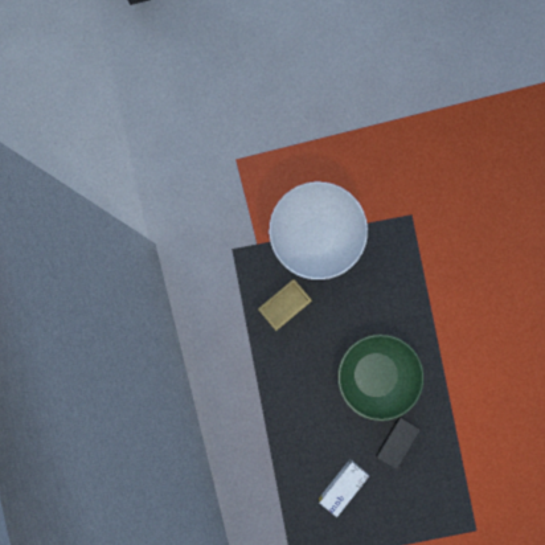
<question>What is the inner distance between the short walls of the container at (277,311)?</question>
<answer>8 cm.</answer>
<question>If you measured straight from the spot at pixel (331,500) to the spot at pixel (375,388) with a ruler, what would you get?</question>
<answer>24 cm.</answer>
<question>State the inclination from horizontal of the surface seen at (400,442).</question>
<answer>0 deg.</answer>
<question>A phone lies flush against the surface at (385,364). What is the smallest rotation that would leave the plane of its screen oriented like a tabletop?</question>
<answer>2 deg.</answer>
